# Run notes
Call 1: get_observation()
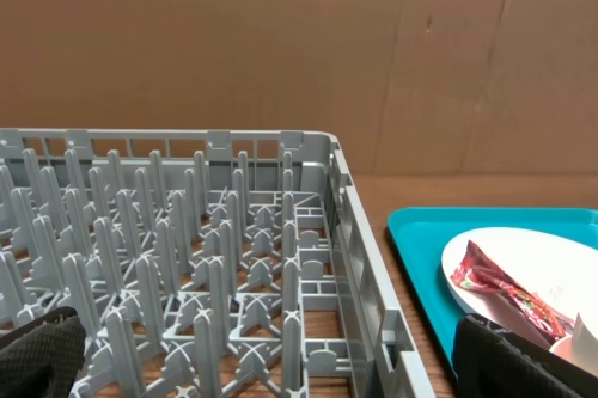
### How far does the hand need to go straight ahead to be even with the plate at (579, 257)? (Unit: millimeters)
256 millimetres

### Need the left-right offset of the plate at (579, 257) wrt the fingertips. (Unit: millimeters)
318 millimetres to the right

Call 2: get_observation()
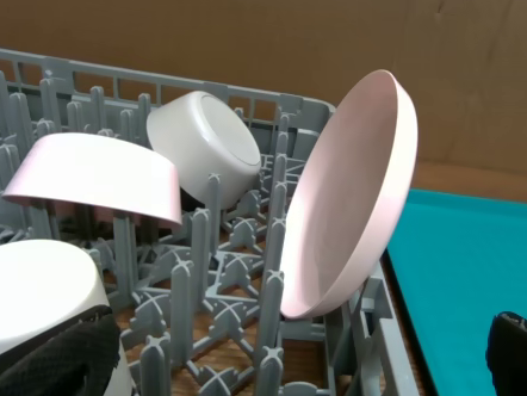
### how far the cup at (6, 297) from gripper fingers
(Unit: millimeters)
128 millimetres

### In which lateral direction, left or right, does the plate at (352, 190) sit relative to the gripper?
right

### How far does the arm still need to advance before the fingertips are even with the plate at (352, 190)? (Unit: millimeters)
192 millimetres

